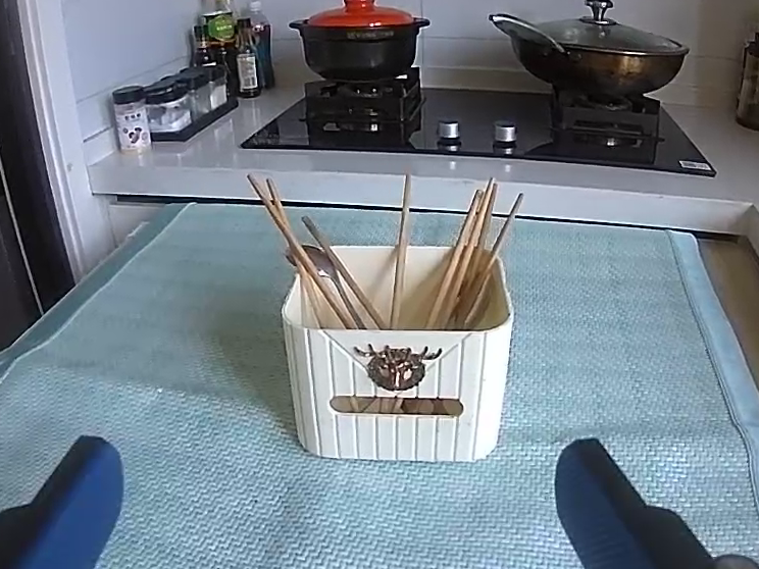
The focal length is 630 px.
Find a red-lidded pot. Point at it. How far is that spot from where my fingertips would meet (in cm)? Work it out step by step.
Where the fingertips would meet: pixel (342, 440), depth ≈ 12.9 cm
Red-lidded pot: pixel (359, 42), depth ≈ 103.8 cm
Forward = object depth - fingertip depth = 103.8 - 12.9 = 90.9 cm
Right of the fingertips ≈ 3.7 cm
Down from the fingertips ≈ -42.7 cm
Straight-line distance = √(forward² + right² + down²) = √(90.9² + 3.7² + (-42.7)²) = 100.5 cm
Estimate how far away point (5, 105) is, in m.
0.92
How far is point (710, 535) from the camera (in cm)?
37.6
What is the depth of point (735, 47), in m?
1.12
